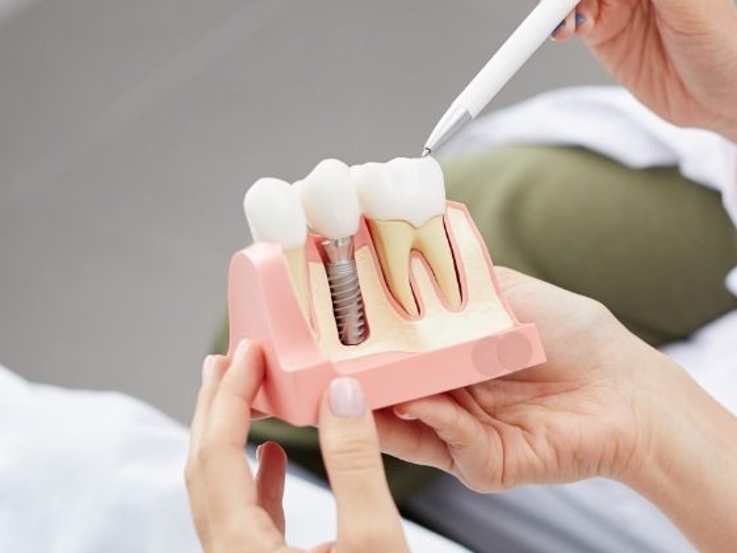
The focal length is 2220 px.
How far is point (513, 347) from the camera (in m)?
0.746
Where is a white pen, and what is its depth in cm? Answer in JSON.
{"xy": [527, 36], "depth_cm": 79.8}
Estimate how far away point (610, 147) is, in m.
1.075
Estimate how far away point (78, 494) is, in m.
0.864
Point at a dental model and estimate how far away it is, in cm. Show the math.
Position in the image: (369, 290)
Edges: (233, 259), (535, 327)
Span in the image = sqrt((535 - 233)**2 + (327 - 259)**2) = 310 px
Real span ~ 10.4 cm
Depth = focal length * real span / span in the image = 2220 * 10.4 / 310 = 74.5 cm
